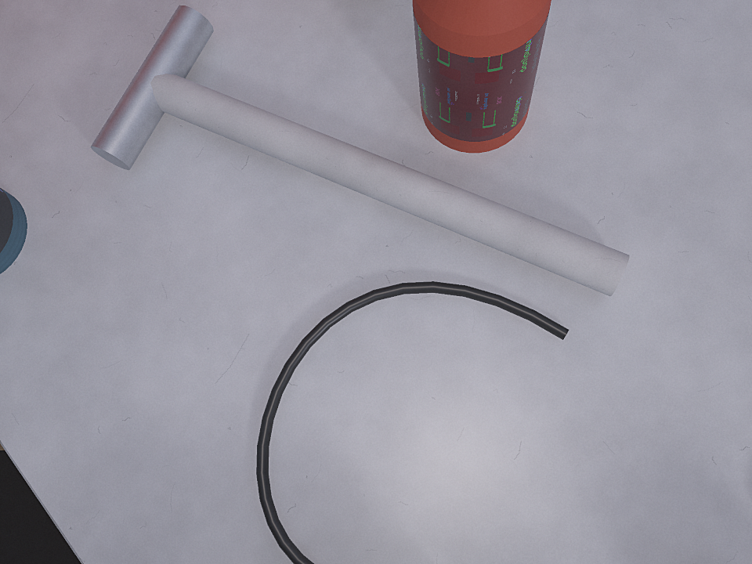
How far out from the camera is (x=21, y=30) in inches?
19.10

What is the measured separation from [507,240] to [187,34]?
0.24m

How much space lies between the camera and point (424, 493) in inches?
14.55

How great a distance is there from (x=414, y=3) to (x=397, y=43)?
12.7cm

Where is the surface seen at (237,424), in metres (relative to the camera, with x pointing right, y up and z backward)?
(-0.079, -0.081, -0.391)

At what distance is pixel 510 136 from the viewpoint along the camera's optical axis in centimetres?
41.6

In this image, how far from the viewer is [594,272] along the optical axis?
0.37 meters

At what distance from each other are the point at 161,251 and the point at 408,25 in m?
0.22

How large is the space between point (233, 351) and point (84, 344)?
9.3cm

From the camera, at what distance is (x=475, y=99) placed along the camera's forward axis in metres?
0.36

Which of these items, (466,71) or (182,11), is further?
(182,11)

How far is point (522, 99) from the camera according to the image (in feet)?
1.25

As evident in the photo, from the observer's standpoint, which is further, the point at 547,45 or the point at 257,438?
the point at 547,45

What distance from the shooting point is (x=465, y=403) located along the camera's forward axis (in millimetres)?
380

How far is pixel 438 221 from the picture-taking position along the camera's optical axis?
39.4 cm

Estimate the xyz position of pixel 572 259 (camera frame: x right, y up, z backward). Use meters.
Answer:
(0.107, 0.012, -0.372)

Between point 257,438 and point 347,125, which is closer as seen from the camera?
point 257,438
